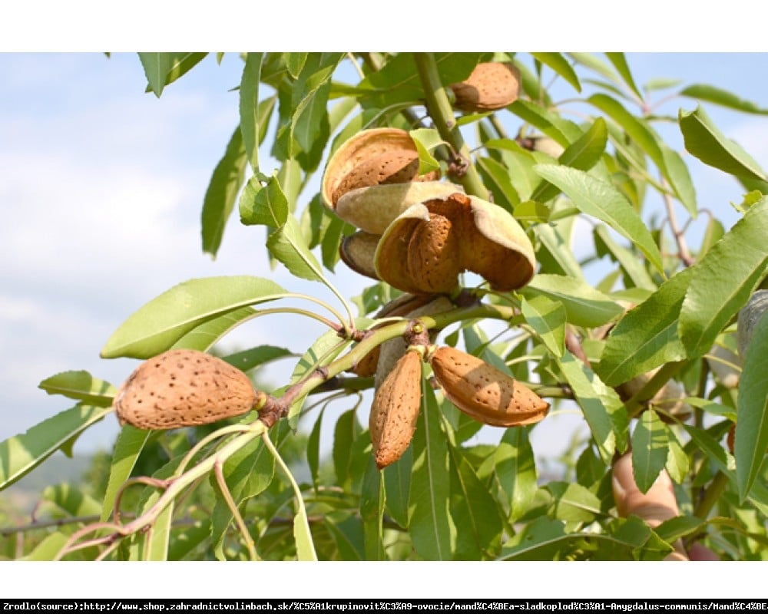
From where the camera is, is the cracked almond husk located at (455, 247) the more distant one compared to the almond fruit located at (185, 392)? Return a boolean.
Answer:
True
Guess how far the green leaf located at (186, 313) is from the lens.
Answer:
I'd estimate 33.4 cm.
From where this photo was taken, how far away is pixel (403, 386)?
Answer:
32.8 cm from the camera.
